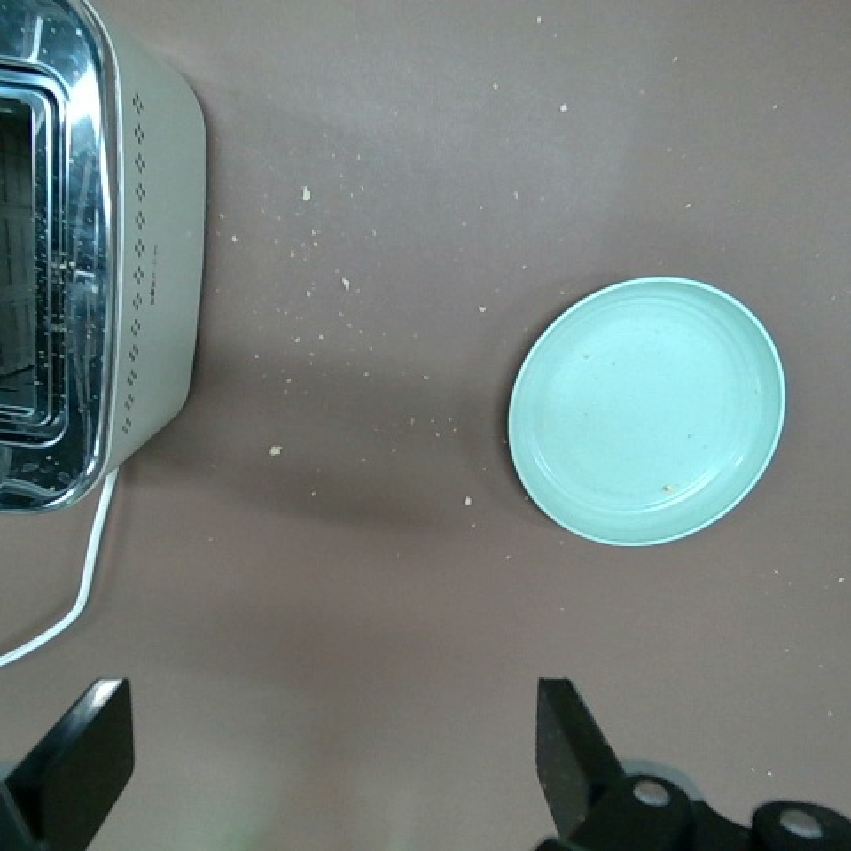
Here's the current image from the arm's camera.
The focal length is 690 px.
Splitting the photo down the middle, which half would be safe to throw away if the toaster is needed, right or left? right
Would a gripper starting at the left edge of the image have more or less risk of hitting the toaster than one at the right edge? more
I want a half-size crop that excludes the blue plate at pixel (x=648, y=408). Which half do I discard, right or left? right
